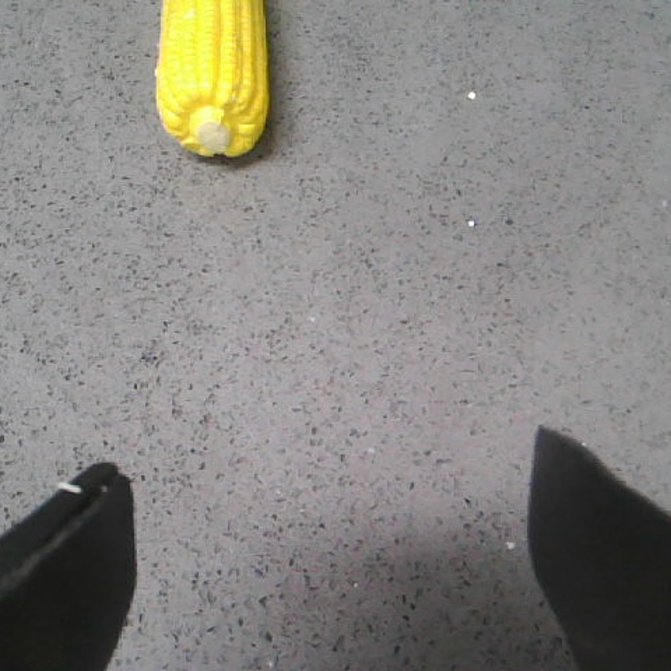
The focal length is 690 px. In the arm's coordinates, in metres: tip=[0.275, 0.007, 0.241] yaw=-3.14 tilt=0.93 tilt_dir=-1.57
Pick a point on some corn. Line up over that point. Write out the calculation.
Corn: pixel (213, 48)
Where the gripper would land: (340, 632)
Offset right in the picture ≈ -0.050 m
Offset up in the picture ≈ 0.224 m
Picture right, in the arm's axes = (cos(yaw), sin(yaw)) = (cos(-3.14), sin(-3.14)) = (-1.000, -0.002)
Picture up, in the arm's axes = (-sin(yaw), cos(yaw)) = (0.002, -1.000)
Move = offset right * picture right + offset up * picture up = -0.050 * (-1.000, -0.002) + 0.224 * (0.002, -1.000) = (0.050, -0.224) m
Goal = tip + move = (0.275, 0.007) + (0.050, -0.224) = (0.325, -0.217) m
Length of the move = sqrt(0.050^2 + (-0.224)^2) = 0.230 m
Lined up before moving (within 0.02 m)? 0.230 >= 0.02, so no
